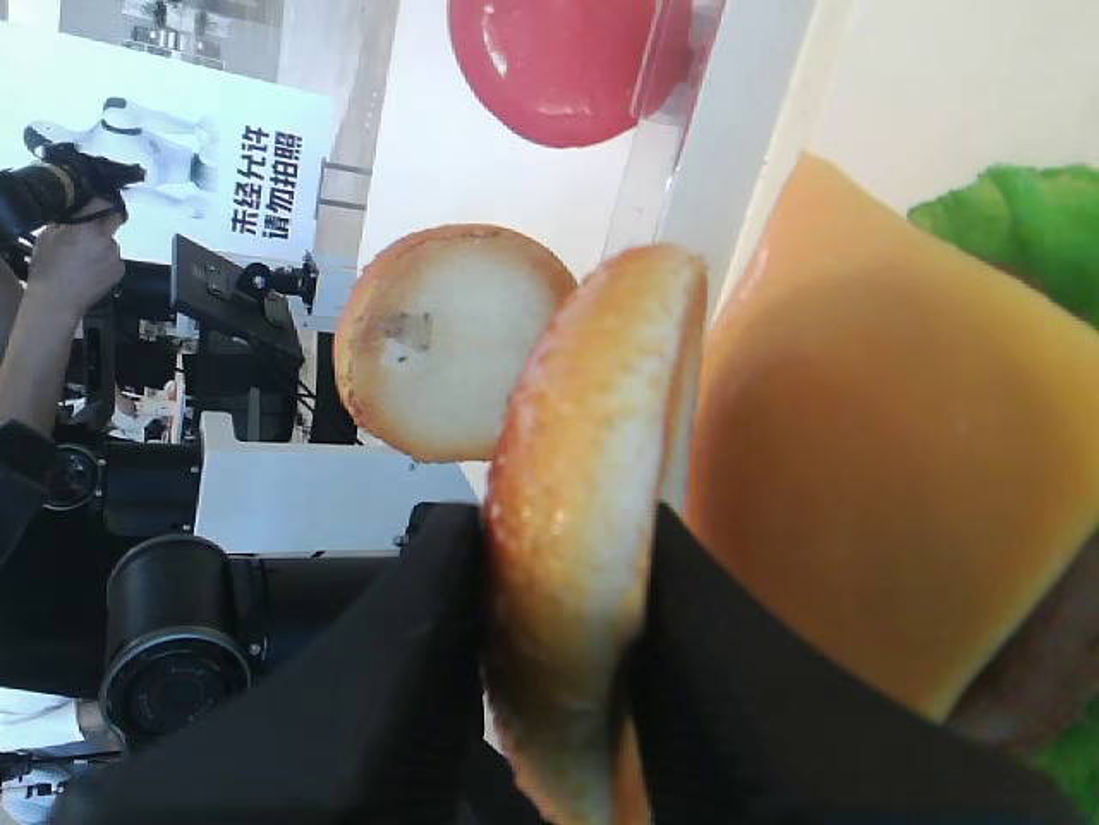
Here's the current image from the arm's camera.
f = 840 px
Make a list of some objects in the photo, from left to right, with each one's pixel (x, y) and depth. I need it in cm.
- black camera: [193, 624], 38.4 cm
- white sign: [232, 164], 254.4 cm
- toasted bread bun: [435, 336], 30.0 cm
- red plate: [555, 73], 26.8 cm
- toasted bread bun: [600, 416], 10.4 cm
- toasted bread bun: [897, 442], 13.9 cm
- green lettuce leaf: [1041, 226], 15.1 cm
- brown meat patty: [1044, 679], 12.3 cm

